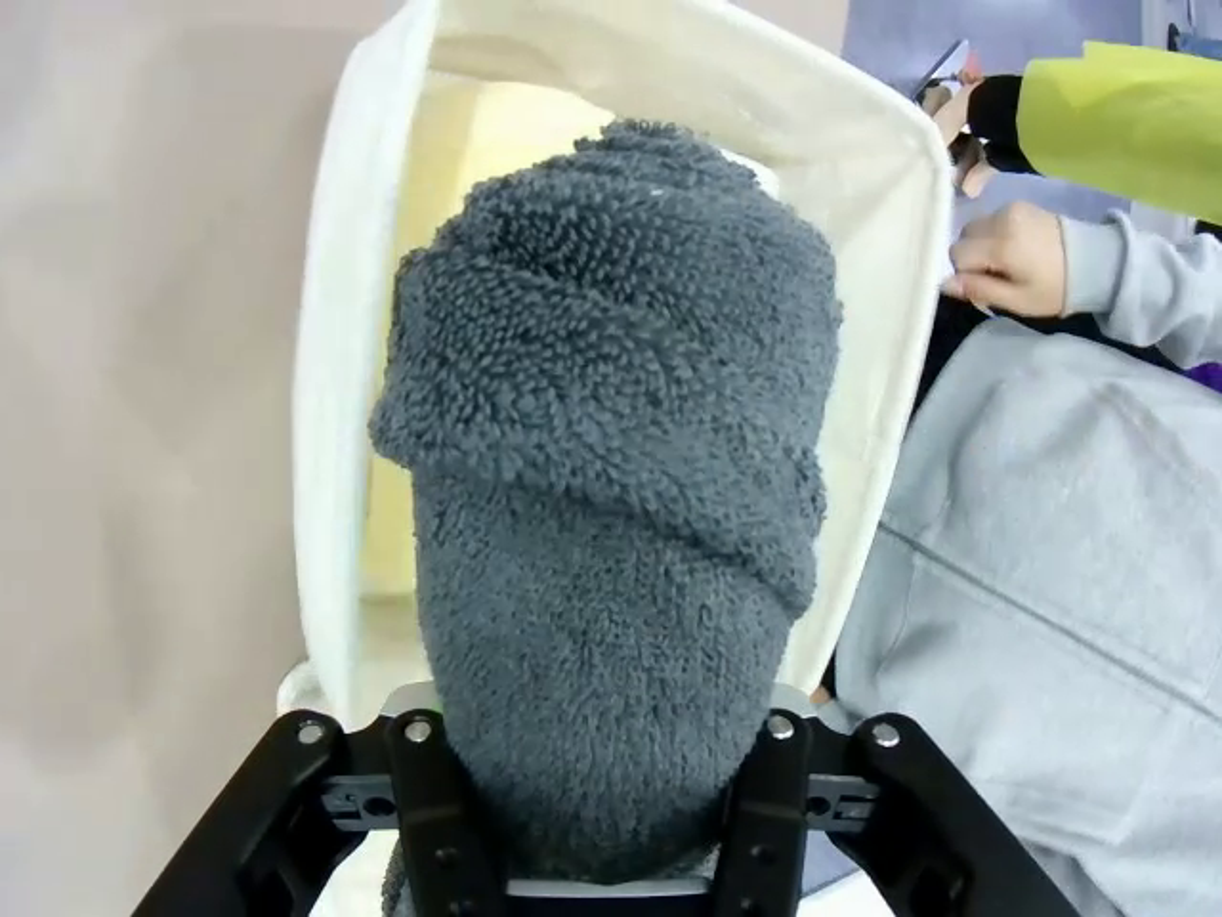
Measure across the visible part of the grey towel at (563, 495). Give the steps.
Actual size ≈ 5.8 cm
Opposite edges: (414, 483), (821, 518)
Apparent size = √((821 − 414)² + (518 − 483)²) = 409 px
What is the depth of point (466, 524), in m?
0.091
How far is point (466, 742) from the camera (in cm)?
9.6
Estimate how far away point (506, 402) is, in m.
0.086
